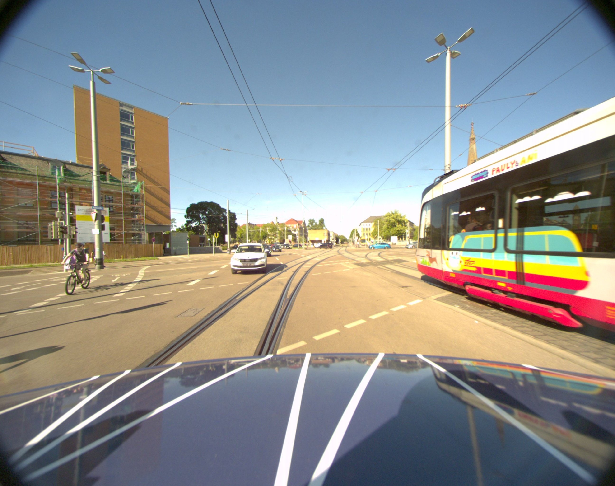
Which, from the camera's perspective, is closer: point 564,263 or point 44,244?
point 564,263

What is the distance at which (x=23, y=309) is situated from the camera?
6.50 metres

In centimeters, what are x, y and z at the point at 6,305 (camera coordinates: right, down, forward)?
(-990, 197, 707)

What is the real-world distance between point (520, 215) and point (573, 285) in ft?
4.25

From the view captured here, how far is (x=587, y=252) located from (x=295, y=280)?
8.48 metres

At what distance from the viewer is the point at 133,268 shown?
16.8 meters

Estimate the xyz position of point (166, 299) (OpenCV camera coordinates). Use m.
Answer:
(-4.70, 1.76, 7.11)

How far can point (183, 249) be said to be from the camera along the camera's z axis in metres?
41.7

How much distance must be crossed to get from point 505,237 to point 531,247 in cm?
73

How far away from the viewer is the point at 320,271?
511 inches

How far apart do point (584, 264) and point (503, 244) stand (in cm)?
122

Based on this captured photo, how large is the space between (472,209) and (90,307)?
36.4 feet

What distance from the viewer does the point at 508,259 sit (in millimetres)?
4020

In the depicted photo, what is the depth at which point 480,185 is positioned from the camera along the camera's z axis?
4.69 meters

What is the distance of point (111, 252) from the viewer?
1116 inches

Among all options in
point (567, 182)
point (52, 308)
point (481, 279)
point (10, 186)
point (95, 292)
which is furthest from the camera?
point (10, 186)

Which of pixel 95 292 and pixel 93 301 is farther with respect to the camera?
pixel 95 292

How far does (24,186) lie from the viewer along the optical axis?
87.7 feet

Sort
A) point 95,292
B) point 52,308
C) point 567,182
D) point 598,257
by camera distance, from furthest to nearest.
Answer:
point 95,292
point 52,308
point 567,182
point 598,257

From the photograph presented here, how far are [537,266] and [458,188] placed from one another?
8.21 ft

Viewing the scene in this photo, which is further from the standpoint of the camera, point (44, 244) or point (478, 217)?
point (44, 244)

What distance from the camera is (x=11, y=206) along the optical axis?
26000 millimetres

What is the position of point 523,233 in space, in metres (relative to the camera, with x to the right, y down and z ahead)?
(3.77, -0.21, 3.79)
